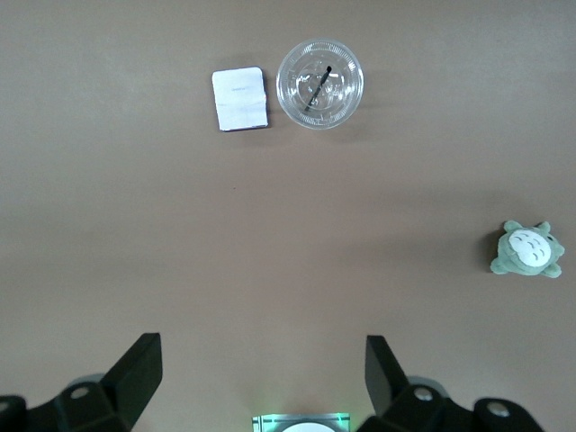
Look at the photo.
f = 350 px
Q1. what depth is the point at 239,99 at
[inches] A rough figure will do.
A1. 20 inches

Q2. So how far away from us is the point at 319,72 in this picture (inches)? A rough figure will do.
A2. 15 inches

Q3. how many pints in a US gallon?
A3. 8 pints

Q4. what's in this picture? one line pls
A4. A gripper's view of a beige surface with a clear glass container, a folded white item, a small plush toy and a partly visible object at the bottom edge.

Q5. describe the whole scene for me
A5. A plain beige surface is seen from above, with a folded white cloth or paper next to a round clear glass container near the top. A small pale green plush toy sits at the right. Two black gripper fingers come in from the bottom, with a greenish-edged object partly visible between them.

Q6. For this image, is pixel 398,168 less than 30 inches away from the camera? Yes or no?
A6. Yes

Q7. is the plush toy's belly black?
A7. No, it's white.

